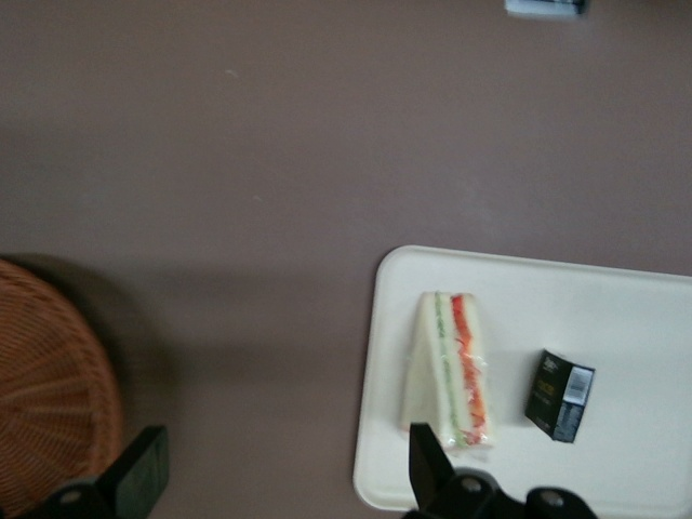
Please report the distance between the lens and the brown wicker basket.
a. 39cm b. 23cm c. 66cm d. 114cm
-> a.
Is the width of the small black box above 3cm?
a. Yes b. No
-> a.
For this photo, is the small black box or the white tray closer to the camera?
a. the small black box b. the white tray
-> a.
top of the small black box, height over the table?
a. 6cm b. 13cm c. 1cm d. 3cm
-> a.
